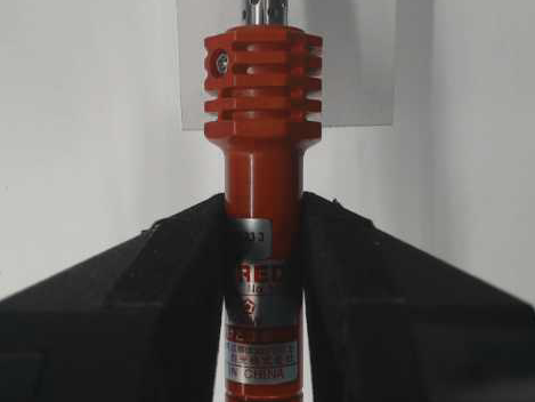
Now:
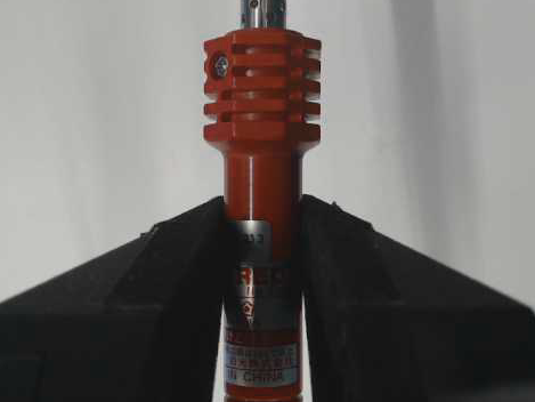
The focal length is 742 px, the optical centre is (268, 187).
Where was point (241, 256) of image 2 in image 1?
moved
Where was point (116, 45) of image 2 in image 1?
hidden
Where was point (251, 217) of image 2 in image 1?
moved
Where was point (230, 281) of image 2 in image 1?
moved
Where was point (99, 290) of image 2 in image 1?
on the gripper
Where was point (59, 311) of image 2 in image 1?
on the gripper
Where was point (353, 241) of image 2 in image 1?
on the gripper
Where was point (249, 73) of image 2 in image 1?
moved
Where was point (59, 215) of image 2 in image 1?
out of view
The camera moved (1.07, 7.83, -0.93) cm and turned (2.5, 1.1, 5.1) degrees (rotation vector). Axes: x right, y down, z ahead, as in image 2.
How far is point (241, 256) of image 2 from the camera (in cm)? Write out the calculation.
Same point in image 1: it moved, so can't triangulate
Depth ≈ 14.7 cm
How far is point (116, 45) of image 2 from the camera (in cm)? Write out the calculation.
Same point in image 1: hidden, so can't triangulate
Depth ≈ 22.8 cm
